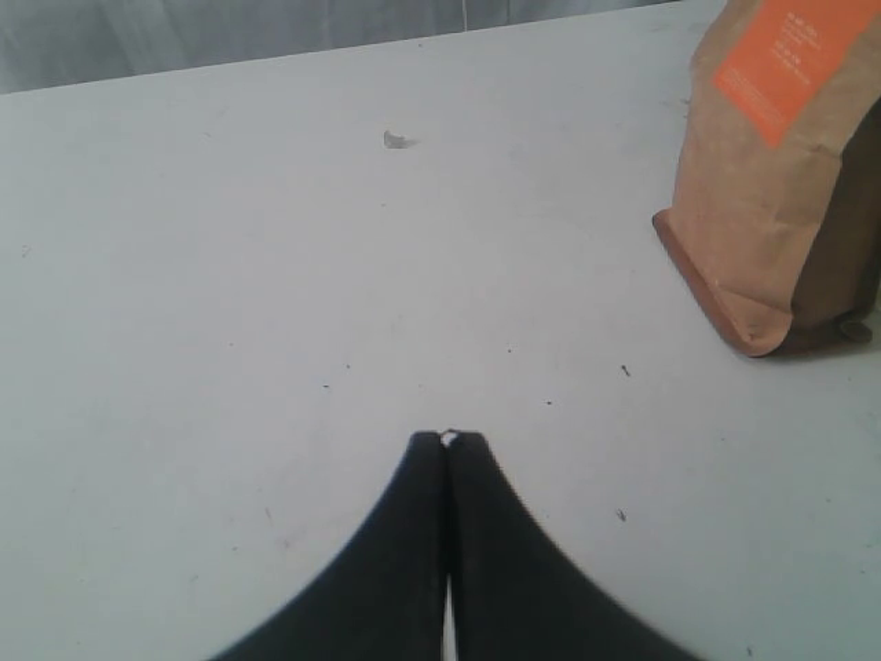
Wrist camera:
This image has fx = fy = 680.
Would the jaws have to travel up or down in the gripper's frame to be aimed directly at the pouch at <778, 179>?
up

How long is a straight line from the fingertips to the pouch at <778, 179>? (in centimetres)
22.0 centimetres

